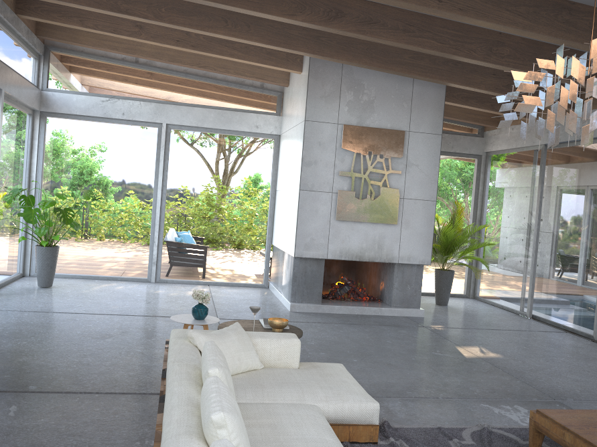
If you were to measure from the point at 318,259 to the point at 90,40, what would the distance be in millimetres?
4879

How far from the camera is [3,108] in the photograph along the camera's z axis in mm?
7641

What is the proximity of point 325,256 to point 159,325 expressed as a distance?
2.62 m

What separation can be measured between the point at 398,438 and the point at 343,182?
487 cm

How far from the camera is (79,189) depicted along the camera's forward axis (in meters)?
9.76

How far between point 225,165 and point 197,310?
573 cm

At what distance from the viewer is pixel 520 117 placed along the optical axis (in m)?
3.29

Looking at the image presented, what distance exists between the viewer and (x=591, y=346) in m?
7.54

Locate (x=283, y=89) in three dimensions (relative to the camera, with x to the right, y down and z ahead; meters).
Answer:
(-0.27, -2.34, 10.33)

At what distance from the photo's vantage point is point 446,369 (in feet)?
19.3

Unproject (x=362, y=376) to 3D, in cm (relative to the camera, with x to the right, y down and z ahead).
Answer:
(59, 140, 543)

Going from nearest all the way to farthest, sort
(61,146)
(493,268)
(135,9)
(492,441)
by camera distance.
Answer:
(492,441)
(135,9)
(61,146)
(493,268)

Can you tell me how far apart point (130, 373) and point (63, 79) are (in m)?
6.36

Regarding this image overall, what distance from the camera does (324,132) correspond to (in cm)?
831

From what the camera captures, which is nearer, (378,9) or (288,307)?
(378,9)

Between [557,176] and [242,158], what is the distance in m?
5.07

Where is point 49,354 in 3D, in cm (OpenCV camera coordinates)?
(-224, 118, 534)

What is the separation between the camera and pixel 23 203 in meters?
9.11

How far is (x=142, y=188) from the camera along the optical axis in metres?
9.96

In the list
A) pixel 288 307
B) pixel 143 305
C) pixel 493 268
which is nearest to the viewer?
pixel 143 305

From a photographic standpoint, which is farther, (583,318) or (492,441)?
(583,318)

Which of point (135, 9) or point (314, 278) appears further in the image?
point (314, 278)

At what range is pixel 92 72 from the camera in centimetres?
971
